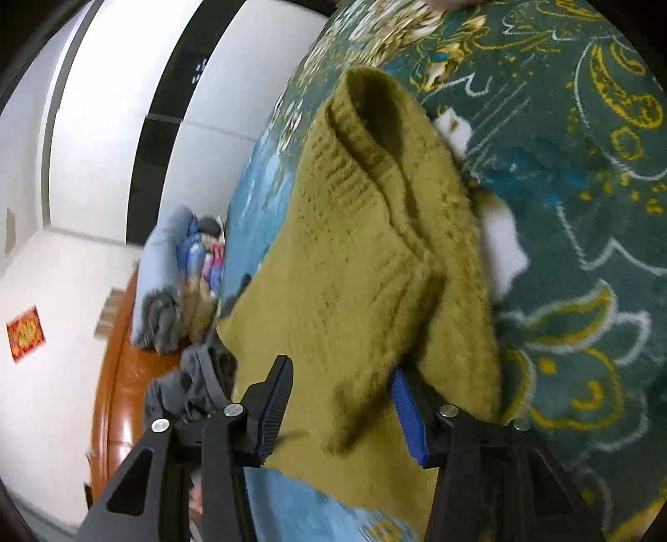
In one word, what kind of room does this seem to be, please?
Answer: Bedroom
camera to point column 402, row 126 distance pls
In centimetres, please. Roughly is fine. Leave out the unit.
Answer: 13
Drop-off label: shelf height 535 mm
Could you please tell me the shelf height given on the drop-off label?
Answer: 535 mm
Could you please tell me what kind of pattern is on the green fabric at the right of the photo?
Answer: Floral, in yellow and white
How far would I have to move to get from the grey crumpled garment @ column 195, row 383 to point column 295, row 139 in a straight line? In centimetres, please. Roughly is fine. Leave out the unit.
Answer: 57
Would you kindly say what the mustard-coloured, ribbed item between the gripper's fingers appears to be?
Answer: It appears to be a folded knitted garment, such as a sweater.
